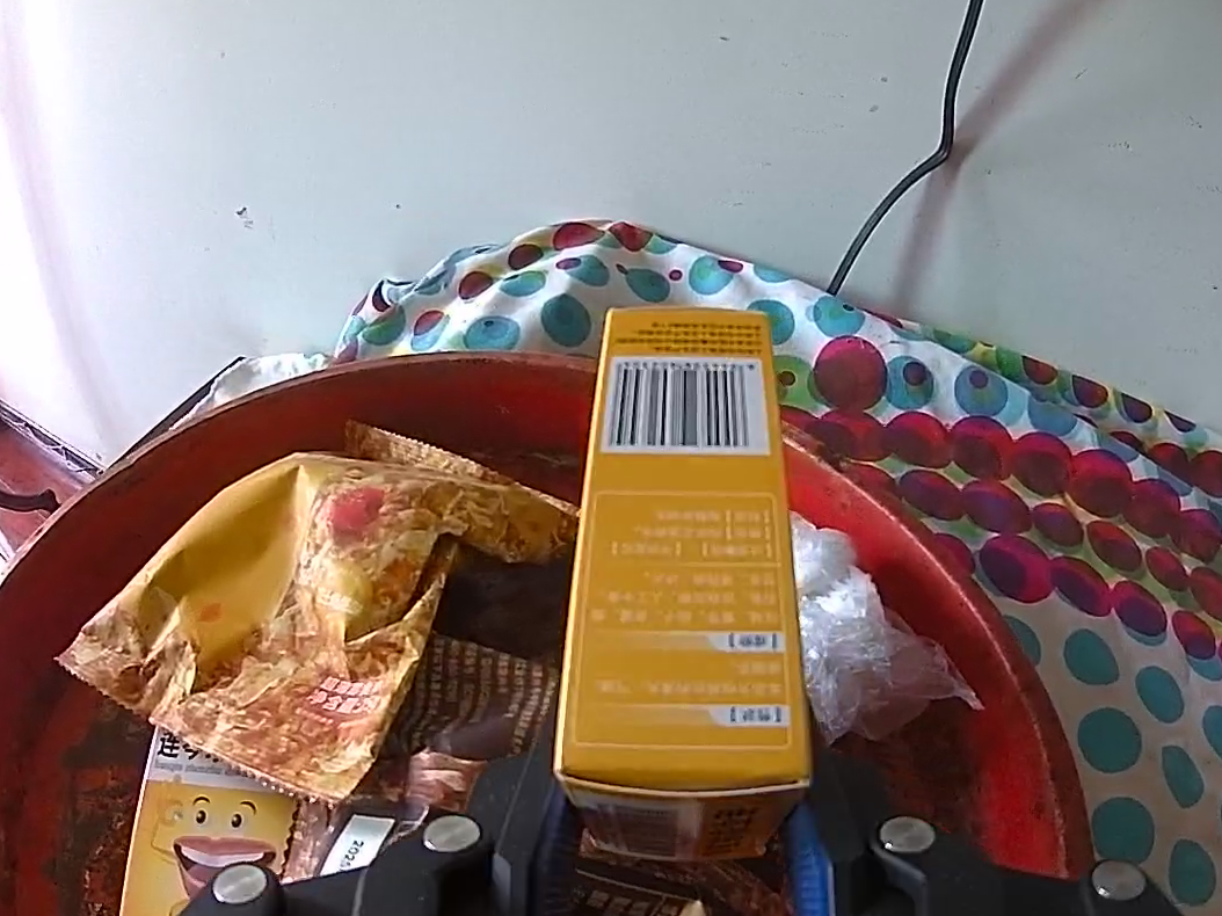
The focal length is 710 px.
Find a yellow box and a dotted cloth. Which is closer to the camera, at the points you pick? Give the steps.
Yellow box: at (685, 731), depth ≈ 8.0 cm
Dotted cloth: at (1162, 564), depth ≈ 26.6 cm
Comparison: 8.0 < 26.6
Closer: yellow box
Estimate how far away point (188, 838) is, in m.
0.12
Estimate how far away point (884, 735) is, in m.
0.18
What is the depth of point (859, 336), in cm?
31.3
